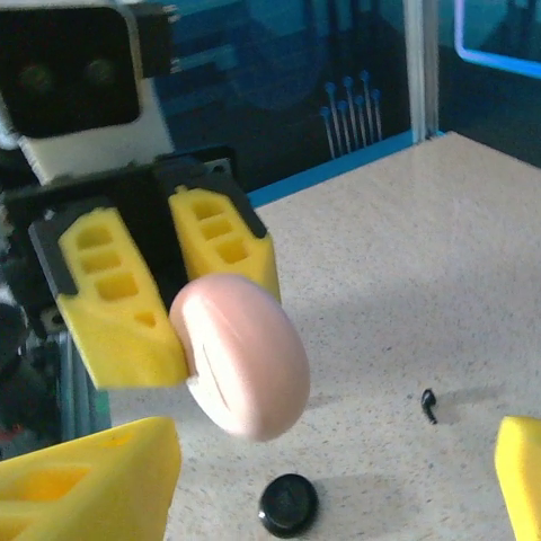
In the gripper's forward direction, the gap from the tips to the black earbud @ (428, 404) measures 9.9in.
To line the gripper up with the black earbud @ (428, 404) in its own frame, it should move 3.6in to the right and 8.7in down.
